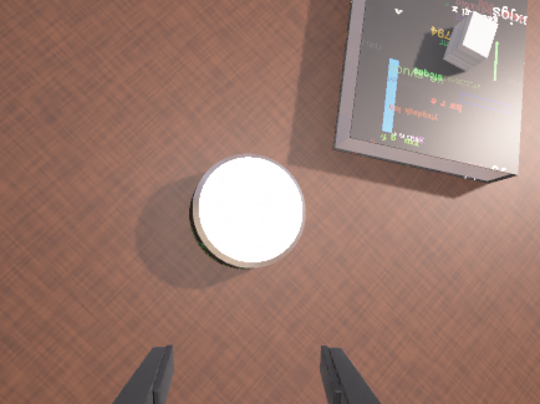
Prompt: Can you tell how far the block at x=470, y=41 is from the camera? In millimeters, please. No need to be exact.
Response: 365

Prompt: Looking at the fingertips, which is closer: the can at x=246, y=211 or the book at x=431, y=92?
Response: can

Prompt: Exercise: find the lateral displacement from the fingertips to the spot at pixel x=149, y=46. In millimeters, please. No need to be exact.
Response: left 78

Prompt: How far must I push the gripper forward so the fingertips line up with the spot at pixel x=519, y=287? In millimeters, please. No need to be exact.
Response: 281

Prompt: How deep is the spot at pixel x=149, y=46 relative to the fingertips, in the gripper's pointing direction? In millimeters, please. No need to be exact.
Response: 293

